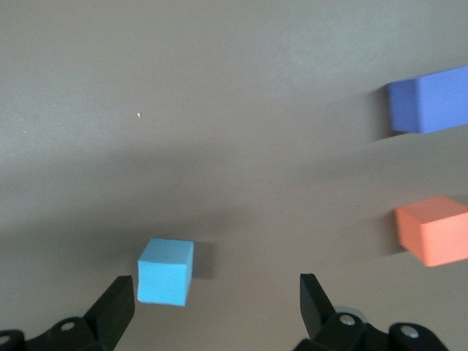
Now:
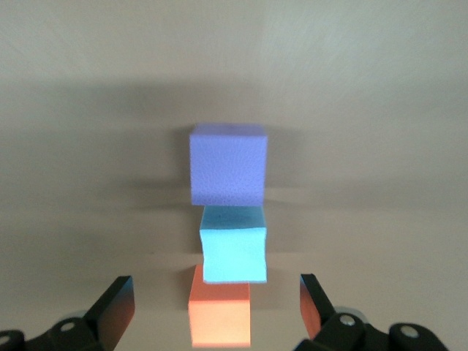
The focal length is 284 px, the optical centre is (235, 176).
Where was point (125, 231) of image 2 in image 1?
[338, 191]
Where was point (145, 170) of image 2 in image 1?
[352, 135]
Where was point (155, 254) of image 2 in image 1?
[363, 205]
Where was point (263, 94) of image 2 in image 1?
[436, 51]
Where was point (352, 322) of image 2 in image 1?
on the gripper
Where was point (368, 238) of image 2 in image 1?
out of view
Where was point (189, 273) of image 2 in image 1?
[391, 216]
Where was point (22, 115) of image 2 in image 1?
[258, 115]
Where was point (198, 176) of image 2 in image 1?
[431, 109]
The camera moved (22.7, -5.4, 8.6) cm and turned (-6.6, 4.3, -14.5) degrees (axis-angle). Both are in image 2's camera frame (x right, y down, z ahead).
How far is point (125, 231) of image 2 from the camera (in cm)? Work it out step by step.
In image 1: (338, 191)
Lens distortion: small
Without the rotation = (338, 191) rotated by (6.6, -4.3, 14.5) degrees = (312, 181)
Shift in x = 312 - 125 = 187 px
Pixels from centre = 312 - 235 = 77 px
Depth = (focal length × move right - pixels from centre × move ahead) / shift = (284 × 22.7 - 77 × 8.6) / 187 = (6446.8 - 662.2) / 187 = 5784.6 / 187 = 30.9 cm
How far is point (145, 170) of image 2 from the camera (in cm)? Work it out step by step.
In image 1: (352, 135)
Lens distortion: small
Without the rotation = (352, 135) rotated by (6.6, -4.3, 14.5) degrees = (340, 131)
Shift in x = 340 - 145 = 195 px
Pixels from centre = 340 - 235 = 105 px
Depth = (focal length × move right - pixels from centre × move ahead) / shift = (284 × 22.7 - 105 × 8.6) / 195 = (6446.8 - 903) / 195 = 5543.8 / 195 = 28.4 cm
